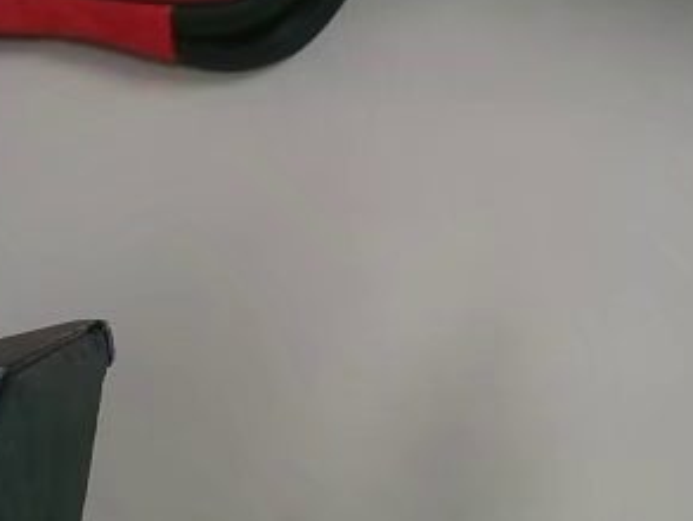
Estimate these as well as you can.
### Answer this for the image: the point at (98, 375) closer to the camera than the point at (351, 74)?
Yep

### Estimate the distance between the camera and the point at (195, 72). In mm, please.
Close to 275 mm.

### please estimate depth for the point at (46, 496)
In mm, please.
I'd estimate 80 mm.

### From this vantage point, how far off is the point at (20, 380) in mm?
About 76 mm.

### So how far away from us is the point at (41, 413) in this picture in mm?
The camera is 80 mm from the point at (41, 413).

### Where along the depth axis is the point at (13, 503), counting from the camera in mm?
The point at (13, 503) sits about 72 mm away.

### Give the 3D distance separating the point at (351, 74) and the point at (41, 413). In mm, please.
My estimate is 207 mm.

